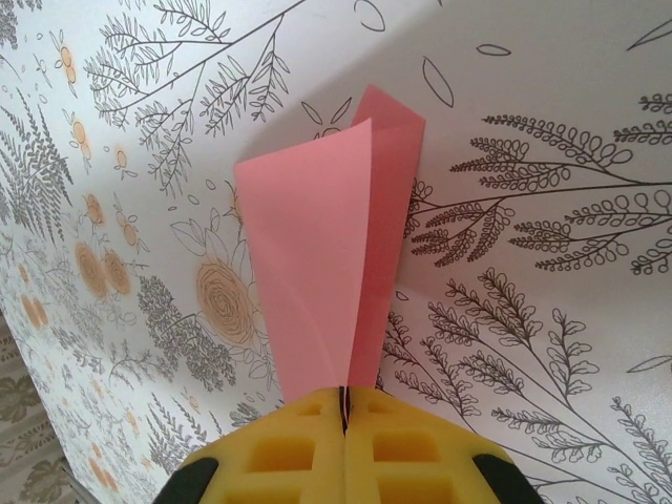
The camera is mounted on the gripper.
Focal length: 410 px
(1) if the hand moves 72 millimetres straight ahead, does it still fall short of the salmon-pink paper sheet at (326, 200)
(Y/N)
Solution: N
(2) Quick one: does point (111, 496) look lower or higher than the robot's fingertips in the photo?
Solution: lower
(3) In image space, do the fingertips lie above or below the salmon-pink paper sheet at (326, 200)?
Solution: below
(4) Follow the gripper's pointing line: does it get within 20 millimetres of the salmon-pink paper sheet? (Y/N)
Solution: N
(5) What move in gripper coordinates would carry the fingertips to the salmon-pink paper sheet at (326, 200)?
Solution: left 5 millimetres / up 33 millimetres / forward 50 millimetres
